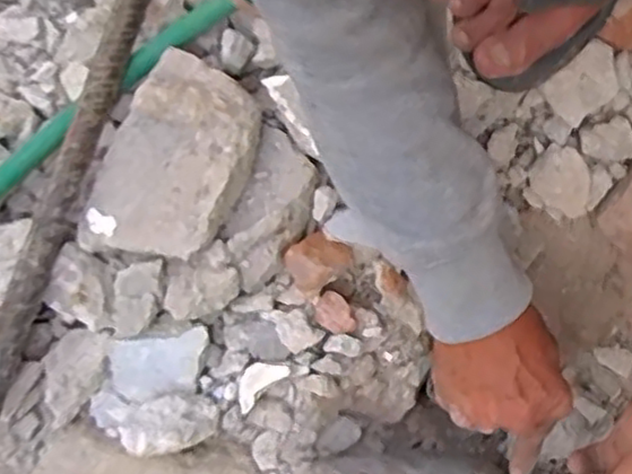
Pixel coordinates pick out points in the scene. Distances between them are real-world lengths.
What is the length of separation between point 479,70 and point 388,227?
0.156 m

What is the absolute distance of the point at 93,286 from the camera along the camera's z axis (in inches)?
22.31

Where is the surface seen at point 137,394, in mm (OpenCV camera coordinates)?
(-119, 111, 559)

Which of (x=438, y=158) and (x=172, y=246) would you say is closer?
(x=438, y=158)

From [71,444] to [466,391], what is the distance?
0.277m

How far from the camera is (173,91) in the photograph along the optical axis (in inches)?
21.52

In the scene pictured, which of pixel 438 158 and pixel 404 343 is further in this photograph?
pixel 404 343

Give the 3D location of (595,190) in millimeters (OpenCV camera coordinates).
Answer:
(225, -38, 563)

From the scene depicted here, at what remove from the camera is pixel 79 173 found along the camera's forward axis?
55.6 centimetres

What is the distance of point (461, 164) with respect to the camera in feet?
1.435

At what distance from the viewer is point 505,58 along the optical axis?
50.7 centimetres

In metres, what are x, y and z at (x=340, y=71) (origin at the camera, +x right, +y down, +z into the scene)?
(0.015, -0.086, 0.386)

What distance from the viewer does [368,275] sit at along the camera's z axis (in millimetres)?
592

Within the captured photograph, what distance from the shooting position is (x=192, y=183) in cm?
54.8

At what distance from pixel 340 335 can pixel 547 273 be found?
185 mm

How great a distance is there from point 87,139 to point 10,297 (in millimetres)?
117

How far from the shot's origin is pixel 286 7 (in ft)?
1.192

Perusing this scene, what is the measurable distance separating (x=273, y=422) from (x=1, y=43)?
35.6 cm

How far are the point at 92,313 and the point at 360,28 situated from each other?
0.982 feet

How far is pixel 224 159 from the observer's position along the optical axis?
1.798 feet
